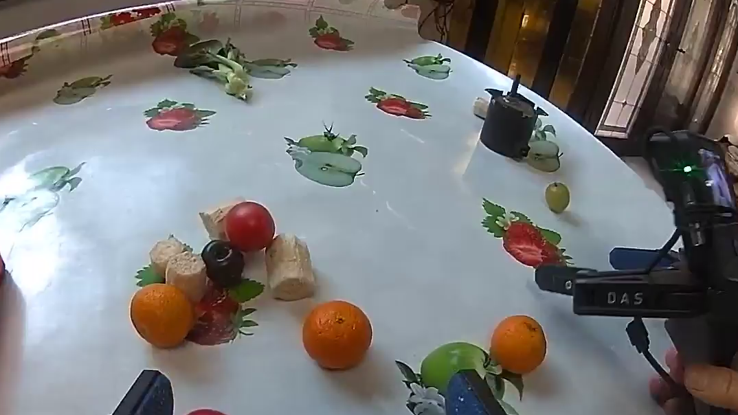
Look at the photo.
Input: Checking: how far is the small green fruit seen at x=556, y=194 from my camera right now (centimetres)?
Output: 36.0 cm
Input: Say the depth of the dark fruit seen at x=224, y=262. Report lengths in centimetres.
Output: 26.1 cm
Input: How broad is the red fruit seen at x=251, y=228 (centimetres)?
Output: 3.4 cm
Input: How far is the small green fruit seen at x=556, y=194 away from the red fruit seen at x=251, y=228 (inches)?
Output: 11.6 in
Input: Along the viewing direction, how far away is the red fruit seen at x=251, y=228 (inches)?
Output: 11.1 in
